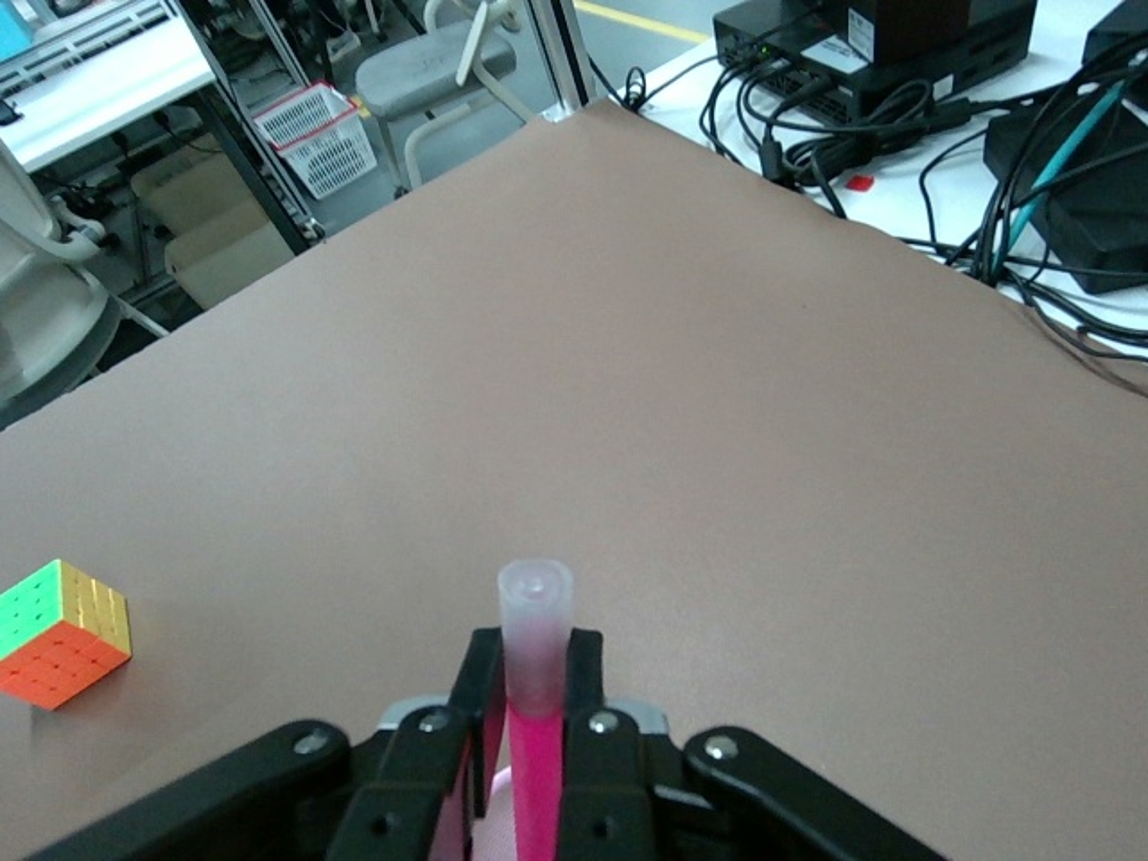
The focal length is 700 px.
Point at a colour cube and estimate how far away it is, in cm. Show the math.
Position in the image: (61, 634)
Edges: (66, 562), (66, 702)
Size in the image = 702 - 562 = 140 px
True size ≈ 9.3 cm
Distance from the camera = focal length × true size / size in the image = 700 × 9.3 / 140 = 46.5 cm
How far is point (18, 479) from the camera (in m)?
0.650
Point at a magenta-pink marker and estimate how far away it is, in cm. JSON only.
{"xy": [537, 617], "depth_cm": 14.5}
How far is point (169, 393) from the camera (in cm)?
66.9
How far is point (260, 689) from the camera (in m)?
0.428
